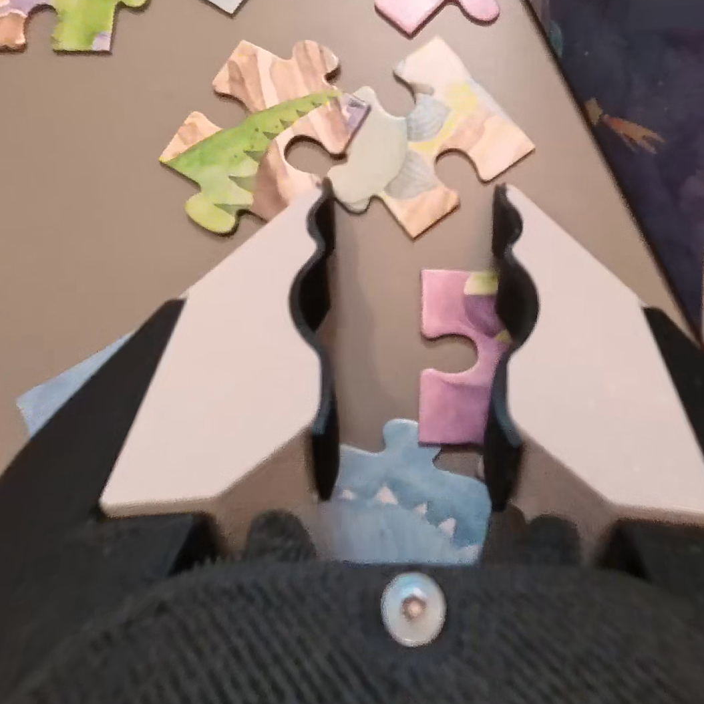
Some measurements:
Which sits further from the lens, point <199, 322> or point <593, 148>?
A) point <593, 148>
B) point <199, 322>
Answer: A)
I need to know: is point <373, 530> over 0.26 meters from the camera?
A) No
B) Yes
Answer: A)
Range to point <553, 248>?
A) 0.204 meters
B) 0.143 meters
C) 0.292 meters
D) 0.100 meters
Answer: D)
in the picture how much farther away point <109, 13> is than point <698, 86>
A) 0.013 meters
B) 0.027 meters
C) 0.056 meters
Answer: C)
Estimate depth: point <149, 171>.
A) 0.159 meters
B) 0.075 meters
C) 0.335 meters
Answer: A)
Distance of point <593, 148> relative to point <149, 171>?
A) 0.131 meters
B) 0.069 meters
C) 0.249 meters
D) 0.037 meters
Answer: A)
